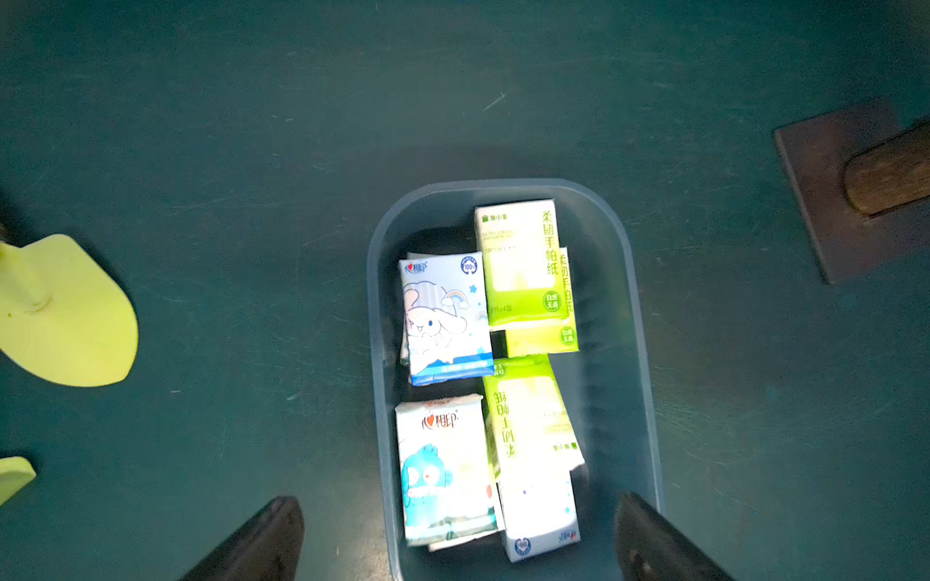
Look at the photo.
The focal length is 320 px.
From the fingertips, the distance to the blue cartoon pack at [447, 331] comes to 11.6 centimeters.
